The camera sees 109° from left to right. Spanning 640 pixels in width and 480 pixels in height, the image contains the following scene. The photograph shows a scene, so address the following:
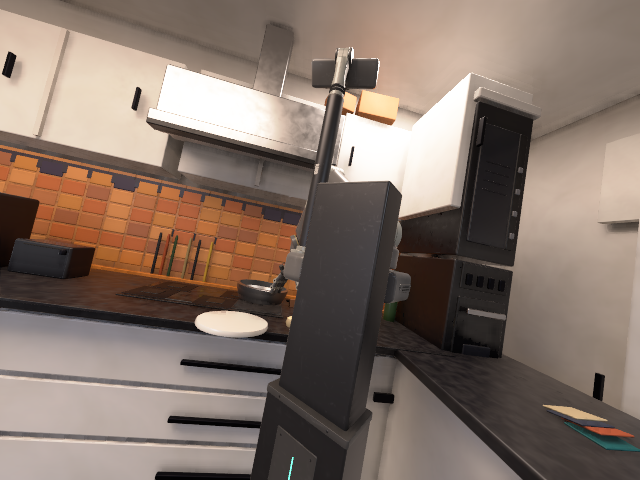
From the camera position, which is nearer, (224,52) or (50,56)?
(50,56)

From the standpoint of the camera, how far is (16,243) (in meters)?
1.078

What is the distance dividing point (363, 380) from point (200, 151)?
1700 mm

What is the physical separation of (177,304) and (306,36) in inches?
77.69

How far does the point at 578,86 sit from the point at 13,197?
352.5 cm

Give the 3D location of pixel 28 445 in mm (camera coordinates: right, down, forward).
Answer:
(-1105, 779, 863)

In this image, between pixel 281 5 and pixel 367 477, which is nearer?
pixel 367 477

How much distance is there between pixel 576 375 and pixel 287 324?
2189 millimetres

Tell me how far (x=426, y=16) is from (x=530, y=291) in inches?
91.22

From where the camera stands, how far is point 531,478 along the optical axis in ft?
1.536

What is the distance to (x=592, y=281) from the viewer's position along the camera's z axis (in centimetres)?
167.1

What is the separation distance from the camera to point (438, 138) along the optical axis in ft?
4.614

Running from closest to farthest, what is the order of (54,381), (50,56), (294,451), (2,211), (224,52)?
(294,451) < (54,381) < (2,211) < (50,56) < (224,52)

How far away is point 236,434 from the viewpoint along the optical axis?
3.242 ft

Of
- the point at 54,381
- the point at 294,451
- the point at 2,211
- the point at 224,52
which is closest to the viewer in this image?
the point at 294,451

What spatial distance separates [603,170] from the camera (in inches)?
65.48

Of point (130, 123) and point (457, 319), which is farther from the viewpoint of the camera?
point (130, 123)

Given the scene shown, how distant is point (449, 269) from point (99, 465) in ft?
5.695

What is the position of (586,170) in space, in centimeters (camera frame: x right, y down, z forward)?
(214.6, -56.0, 183.4)

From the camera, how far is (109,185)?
1495 mm

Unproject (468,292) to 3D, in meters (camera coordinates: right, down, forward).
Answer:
(0.760, 0.269, 1.166)

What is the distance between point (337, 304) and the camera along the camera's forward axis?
501 millimetres

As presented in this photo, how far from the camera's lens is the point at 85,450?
89.4cm
